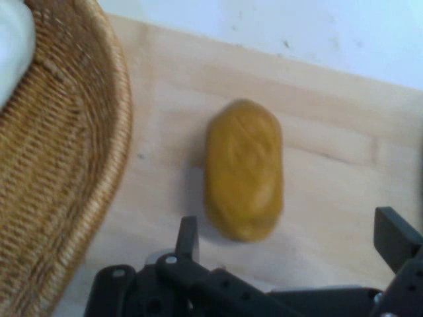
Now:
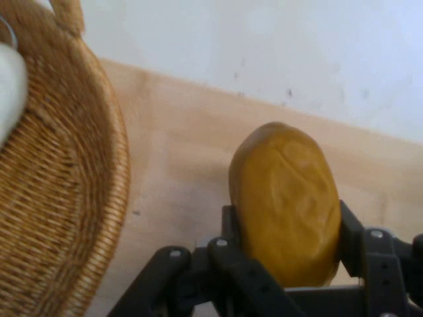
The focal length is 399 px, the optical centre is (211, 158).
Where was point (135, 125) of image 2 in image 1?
[138, 75]
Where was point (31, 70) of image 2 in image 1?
[38, 24]
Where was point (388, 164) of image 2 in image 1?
[380, 109]
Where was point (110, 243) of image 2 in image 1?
[115, 170]
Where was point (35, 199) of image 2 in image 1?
[45, 143]
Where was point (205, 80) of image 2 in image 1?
[204, 32]
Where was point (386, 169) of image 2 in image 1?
[378, 113]
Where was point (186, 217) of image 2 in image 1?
[187, 160]
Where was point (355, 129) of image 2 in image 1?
[349, 76]
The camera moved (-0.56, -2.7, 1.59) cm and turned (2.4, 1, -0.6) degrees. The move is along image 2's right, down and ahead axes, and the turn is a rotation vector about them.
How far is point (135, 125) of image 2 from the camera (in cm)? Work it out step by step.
Same point in image 1: (138, 75)
Lens distortion: small
Corrected for the turn = (138, 75) rotated by (-2.4, -1, 0.6) degrees = (132, 91)
Disparity in y = 91 − 125 = -34 px
Pixels from centre = 91 − 158 = -67 px
Depth = (focal length × move down − pixels from centre × move ahead) / disparity = (399 × (-2.7) − (-67) × 1.59) / (-34) = (-1077.3 − (-106.53)) / (-34) = -970.77 / (-34) = 28.6 cm
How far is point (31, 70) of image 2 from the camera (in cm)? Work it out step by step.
Same point in image 1: (38, 24)
Lens distortion: small
Corrected for the turn = (38, 24) rotated by (-2.4, -1, 0.6) degrees = (33, 40)
Disparity in y = 40 − 70 = -30 px
Pixels from centre = 40 − 158 = -118 px
Depth = (focal length × move down − pixels from centre × move ahead) / disparity = (399 × (-2.7) − (-118) × 1.59) / (-30) = (-1077.3 − (-187.62)) / (-30) = -889.68 / (-30) = 29.7 cm
